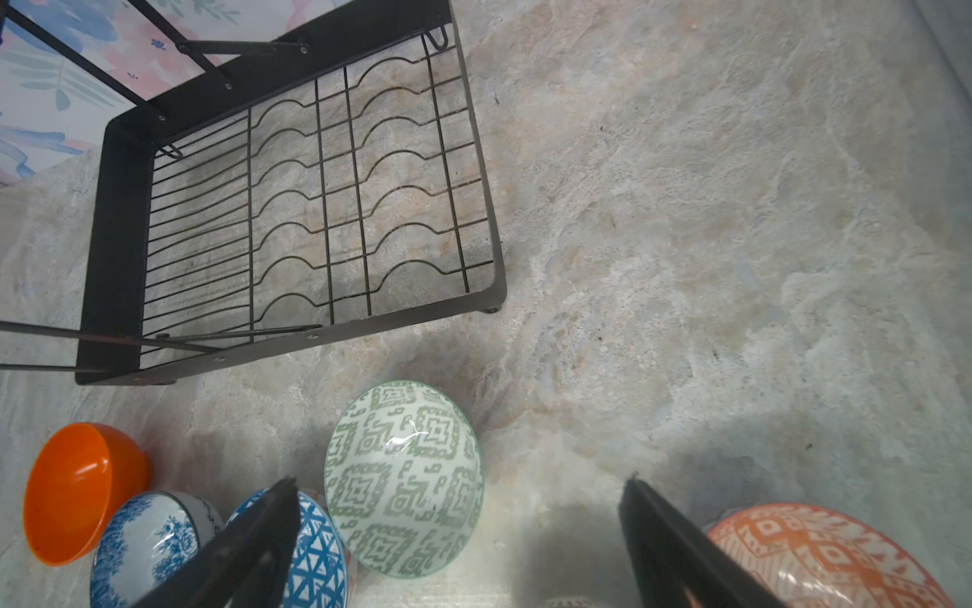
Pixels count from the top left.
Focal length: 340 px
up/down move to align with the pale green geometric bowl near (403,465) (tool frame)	down by 154 mm
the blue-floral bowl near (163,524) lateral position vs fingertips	left by 276 mm
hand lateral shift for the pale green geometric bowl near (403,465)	left by 45 mm
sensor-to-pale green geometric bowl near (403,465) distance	287 mm
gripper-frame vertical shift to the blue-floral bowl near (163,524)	down by 230 mm
